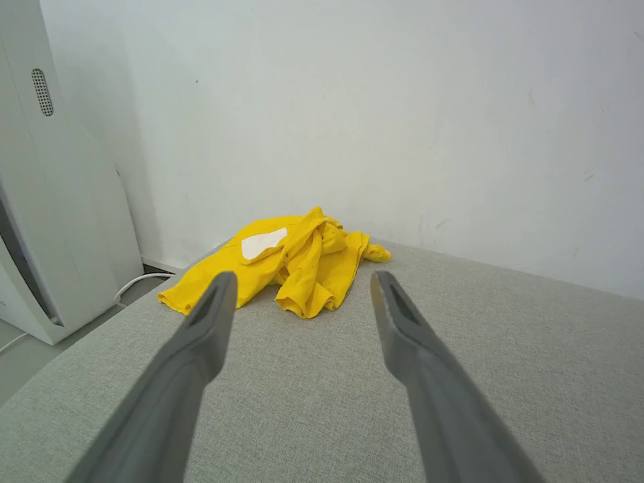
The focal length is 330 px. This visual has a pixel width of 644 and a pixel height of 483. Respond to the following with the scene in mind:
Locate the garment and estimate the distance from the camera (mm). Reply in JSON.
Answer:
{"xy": [291, 265], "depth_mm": 374}

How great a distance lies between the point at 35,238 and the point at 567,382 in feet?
2.984

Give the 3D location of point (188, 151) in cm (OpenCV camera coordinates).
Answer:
(-33.5, -22.5, 81.0)

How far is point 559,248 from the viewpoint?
1.917ft

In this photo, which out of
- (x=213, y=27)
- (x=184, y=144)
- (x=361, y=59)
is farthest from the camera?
(x=184, y=144)

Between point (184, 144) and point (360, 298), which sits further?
point (184, 144)

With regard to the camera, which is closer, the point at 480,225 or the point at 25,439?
the point at 25,439

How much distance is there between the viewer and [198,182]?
33.15 inches

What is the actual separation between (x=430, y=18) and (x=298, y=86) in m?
0.257

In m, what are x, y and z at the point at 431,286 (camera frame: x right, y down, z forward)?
(0.132, 0.054, 0.404)

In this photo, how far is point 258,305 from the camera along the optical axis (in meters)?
0.362

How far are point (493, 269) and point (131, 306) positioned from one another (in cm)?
47.5

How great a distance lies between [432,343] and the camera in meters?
0.075

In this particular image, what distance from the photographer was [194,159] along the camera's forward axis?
0.815 meters

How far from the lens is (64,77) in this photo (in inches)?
33.64

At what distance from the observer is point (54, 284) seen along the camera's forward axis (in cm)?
73.3

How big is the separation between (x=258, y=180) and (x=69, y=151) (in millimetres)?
410

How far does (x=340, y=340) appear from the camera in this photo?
12.37 inches
